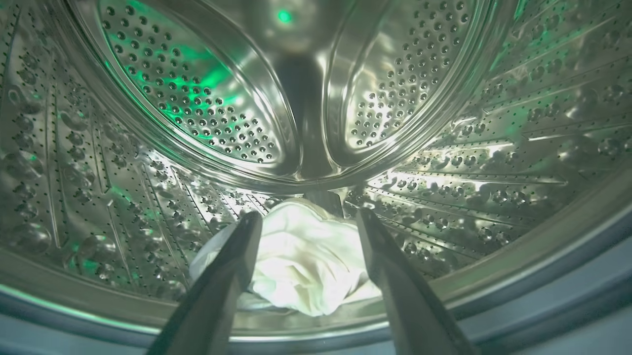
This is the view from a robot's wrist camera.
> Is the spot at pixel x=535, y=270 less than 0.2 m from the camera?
yes
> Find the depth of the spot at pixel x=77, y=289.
0.142 m
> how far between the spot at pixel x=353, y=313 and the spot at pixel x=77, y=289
0.180 m
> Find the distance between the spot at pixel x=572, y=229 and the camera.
0.100 m
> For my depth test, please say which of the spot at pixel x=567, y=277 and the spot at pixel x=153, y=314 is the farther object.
the spot at pixel x=153, y=314
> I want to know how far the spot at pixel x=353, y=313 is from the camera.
0.167 m
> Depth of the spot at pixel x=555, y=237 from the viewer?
0.106 m
